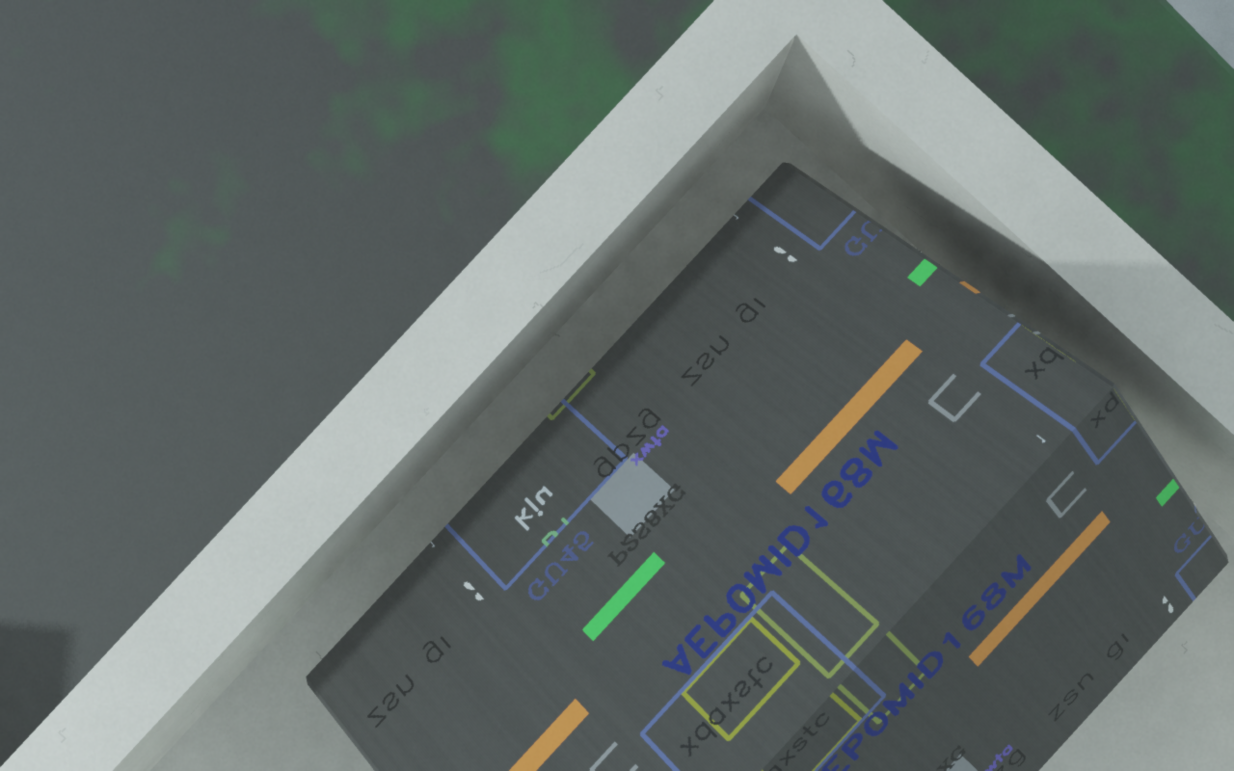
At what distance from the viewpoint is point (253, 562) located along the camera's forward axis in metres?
0.34

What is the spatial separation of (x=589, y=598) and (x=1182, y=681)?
0.14 metres

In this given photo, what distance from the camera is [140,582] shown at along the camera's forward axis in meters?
0.42

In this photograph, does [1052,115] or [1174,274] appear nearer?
[1174,274]

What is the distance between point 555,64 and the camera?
16.52 inches

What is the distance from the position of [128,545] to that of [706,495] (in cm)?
13.4

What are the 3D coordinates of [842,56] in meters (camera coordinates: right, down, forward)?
(0.037, -0.053, 0.344)

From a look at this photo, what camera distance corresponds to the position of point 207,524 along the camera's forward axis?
41.6cm

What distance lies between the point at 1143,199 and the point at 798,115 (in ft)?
0.24

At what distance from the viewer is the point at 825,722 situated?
1.033 feet

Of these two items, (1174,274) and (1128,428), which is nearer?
(1128,428)

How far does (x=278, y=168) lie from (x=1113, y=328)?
0.553 ft

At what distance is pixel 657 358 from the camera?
0.36 meters

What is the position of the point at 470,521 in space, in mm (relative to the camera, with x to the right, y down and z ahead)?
(-25, 23, 364)

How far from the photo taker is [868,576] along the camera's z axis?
31.9cm

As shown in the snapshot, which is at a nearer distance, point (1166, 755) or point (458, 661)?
point (458, 661)

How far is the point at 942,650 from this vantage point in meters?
0.32

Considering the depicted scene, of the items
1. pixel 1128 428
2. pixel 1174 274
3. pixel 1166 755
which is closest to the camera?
pixel 1128 428

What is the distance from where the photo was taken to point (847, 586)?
0.32m

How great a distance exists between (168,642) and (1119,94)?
8.40 inches

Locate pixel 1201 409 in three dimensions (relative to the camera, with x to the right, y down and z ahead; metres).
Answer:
(0.095, 0.004, 0.344)

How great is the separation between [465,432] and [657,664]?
0.319 ft

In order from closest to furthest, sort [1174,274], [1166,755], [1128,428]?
[1128,428]
[1174,274]
[1166,755]
